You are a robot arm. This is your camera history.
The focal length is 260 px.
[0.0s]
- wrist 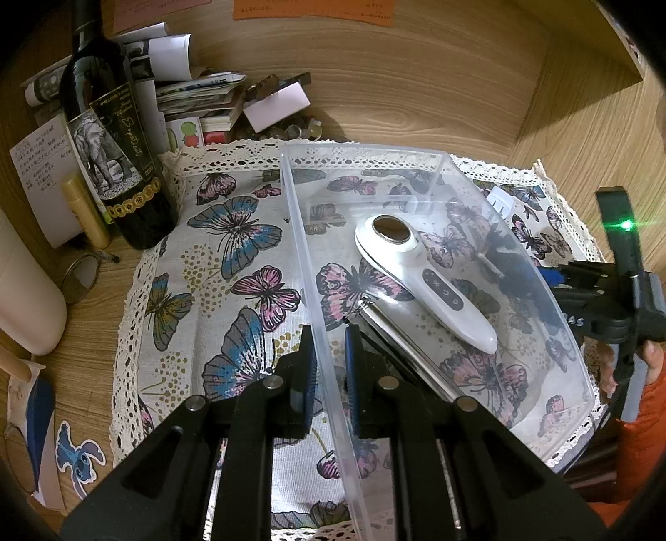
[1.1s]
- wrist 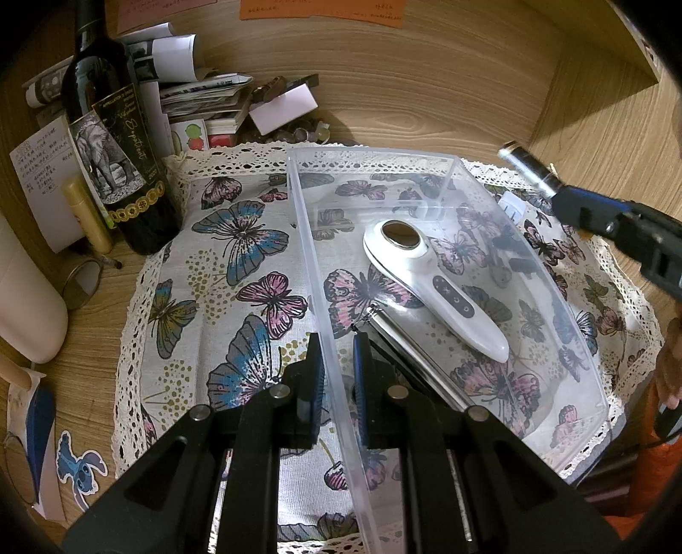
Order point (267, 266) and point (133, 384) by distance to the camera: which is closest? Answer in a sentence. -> Point (133, 384) is nearer the lens.
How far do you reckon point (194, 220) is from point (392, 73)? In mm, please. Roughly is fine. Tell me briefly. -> approx 319 mm
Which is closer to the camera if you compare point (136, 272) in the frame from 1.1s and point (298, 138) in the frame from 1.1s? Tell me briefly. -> Point (136, 272) in the frame from 1.1s, I think.
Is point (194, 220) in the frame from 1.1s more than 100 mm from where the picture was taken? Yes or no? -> yes
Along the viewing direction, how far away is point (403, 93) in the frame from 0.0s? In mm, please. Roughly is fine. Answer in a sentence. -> The depth is 312 mm.
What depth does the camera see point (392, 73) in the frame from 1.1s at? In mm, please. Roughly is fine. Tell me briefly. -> Roughly 281 mm.
